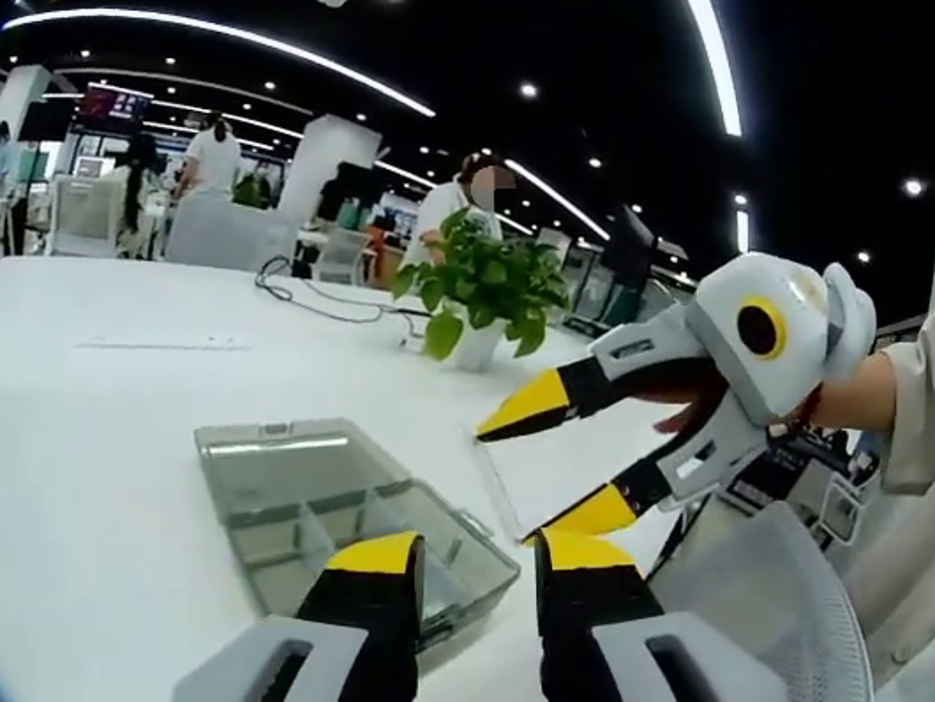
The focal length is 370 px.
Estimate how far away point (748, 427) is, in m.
0.15
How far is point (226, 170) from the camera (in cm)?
159.9
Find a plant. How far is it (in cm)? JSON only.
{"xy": [505, 279], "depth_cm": 66.9}
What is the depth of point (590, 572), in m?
0.08
